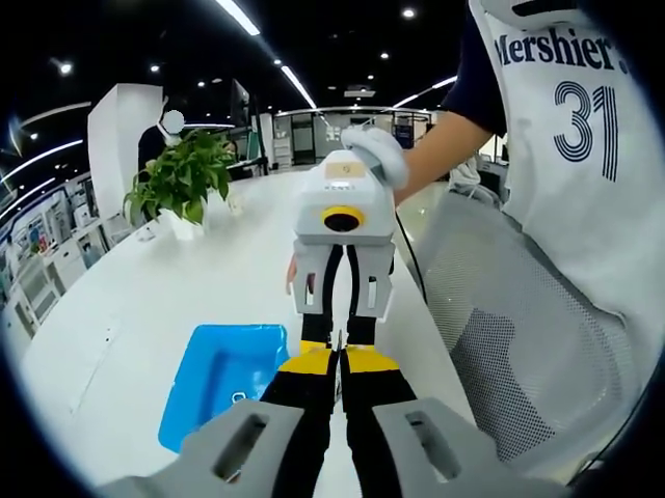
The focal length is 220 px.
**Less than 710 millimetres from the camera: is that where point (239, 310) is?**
Yep.

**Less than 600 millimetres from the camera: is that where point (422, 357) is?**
Yep.

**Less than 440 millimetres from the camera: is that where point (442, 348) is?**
Yep.

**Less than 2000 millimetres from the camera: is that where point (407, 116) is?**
Nope.

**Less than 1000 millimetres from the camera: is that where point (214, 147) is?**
Yep.

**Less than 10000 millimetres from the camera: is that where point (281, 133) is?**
Yep.

